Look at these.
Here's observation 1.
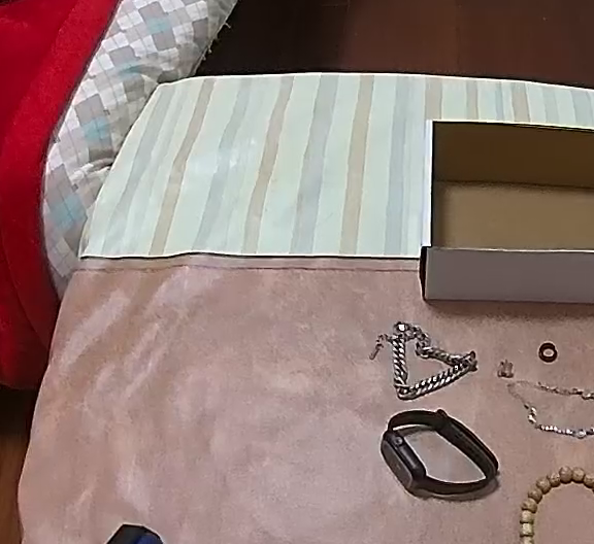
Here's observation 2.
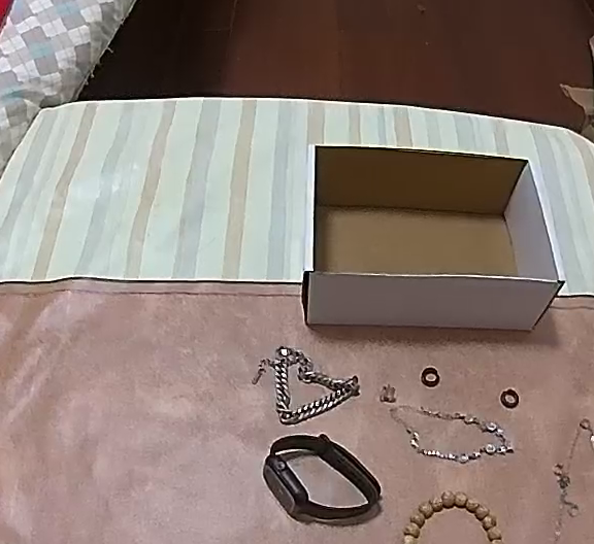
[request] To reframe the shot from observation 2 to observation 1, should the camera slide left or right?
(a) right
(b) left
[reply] b
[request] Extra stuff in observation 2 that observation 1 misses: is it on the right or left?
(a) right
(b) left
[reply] a
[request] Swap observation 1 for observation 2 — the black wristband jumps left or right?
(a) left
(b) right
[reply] a
